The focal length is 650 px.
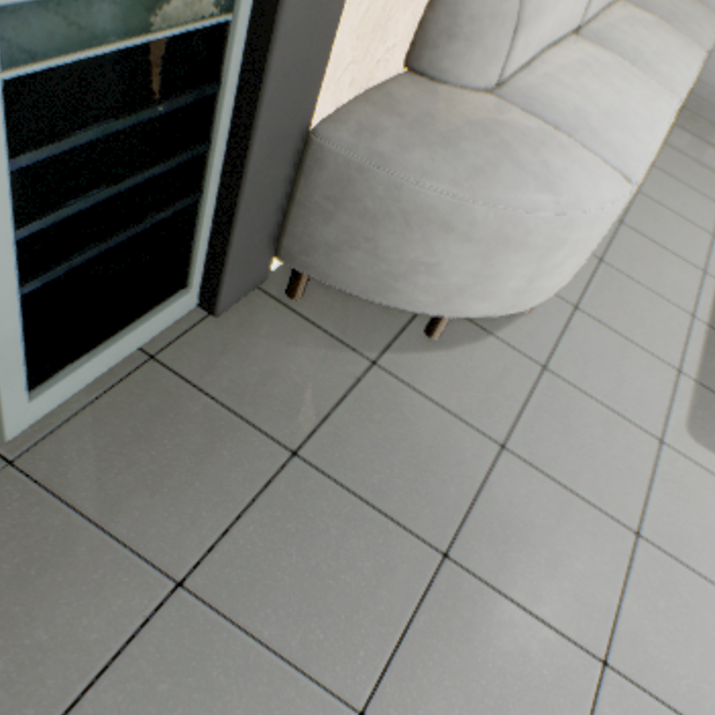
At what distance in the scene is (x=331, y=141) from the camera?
1.85 meters

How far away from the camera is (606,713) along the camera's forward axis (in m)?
1.54

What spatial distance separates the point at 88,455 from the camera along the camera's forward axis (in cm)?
159

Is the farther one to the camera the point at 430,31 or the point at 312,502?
the point at 430,31

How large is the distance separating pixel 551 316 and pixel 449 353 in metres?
0.62

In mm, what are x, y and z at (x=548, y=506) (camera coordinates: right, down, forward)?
(590, 468, 1975)

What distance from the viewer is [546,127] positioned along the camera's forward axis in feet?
7.64

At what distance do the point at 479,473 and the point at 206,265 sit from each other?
1033mm

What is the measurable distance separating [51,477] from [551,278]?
1.64m

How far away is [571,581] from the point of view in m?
1.80

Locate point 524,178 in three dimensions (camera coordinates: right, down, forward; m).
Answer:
(0.49, -0.51, 1.99)

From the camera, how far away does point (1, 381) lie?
4.62 feet

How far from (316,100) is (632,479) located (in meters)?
1.55

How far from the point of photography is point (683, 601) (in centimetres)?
188

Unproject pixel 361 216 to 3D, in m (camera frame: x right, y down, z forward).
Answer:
(0.01, -0.39, 1.93)

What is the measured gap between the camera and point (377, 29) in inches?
81.0

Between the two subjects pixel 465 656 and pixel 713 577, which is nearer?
pixel 465 656

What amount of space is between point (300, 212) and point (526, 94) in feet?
3.44

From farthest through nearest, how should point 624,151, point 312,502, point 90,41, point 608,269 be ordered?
point 608,269
point 624,151
point 312,502
point 90,41

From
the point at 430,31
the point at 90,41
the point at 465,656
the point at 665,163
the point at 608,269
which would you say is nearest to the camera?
the point at 90,41

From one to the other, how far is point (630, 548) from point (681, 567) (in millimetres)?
180

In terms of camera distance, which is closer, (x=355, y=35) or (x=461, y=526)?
(x=461, y=526)

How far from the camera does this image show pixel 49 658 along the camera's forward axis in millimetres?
1239
